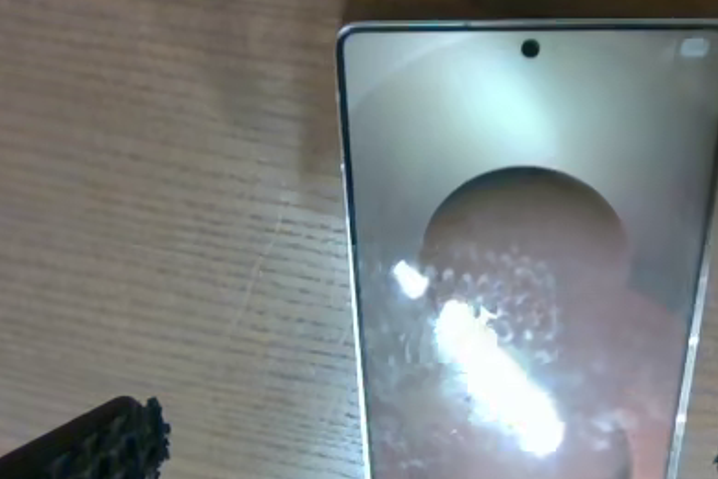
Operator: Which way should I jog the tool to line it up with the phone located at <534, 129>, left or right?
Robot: right
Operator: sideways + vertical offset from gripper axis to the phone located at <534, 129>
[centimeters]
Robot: 1.9 centimeters to the right, 3.6 centimeters up
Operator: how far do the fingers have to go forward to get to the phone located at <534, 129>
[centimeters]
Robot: 4.5 centimeters
